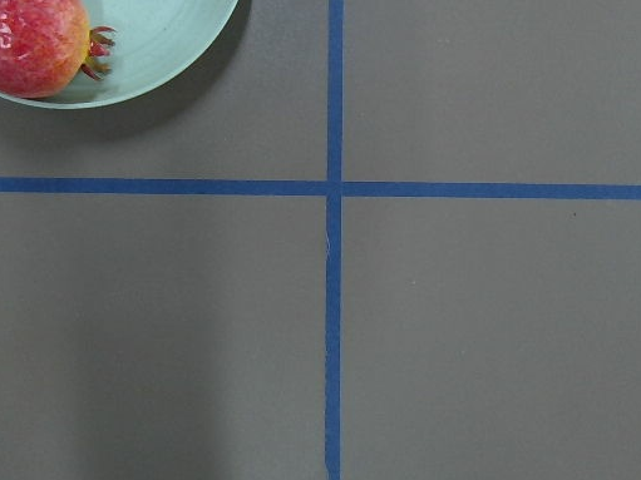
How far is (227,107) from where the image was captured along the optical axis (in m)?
0.388

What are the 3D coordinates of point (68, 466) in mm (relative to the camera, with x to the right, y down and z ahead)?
(-165, 149, 377)

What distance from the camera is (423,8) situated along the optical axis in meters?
0.400

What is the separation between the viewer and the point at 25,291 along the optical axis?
0.376 m

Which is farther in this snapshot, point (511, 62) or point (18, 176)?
point (511, 62)

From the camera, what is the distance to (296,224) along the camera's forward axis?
0.391 meters

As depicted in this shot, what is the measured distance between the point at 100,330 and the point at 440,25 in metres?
0.311

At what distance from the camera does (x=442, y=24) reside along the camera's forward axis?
40.1 cm

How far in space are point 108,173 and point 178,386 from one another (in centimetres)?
15.0

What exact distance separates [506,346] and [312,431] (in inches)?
5.64

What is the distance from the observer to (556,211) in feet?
1.335

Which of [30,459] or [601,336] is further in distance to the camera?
[601,336]

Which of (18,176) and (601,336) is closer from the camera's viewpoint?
(18,176)

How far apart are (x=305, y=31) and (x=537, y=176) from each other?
189 millimetres

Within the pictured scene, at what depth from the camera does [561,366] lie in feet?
1.333

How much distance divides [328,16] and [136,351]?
0.858 ft

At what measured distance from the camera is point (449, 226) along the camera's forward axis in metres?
0.400

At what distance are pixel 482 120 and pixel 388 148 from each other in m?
0.069

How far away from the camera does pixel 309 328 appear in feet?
1.285

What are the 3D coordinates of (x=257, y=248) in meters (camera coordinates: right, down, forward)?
(-0.042, 0.006, 0.389)

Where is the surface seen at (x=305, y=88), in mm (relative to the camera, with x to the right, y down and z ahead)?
(-10, -104, 393)
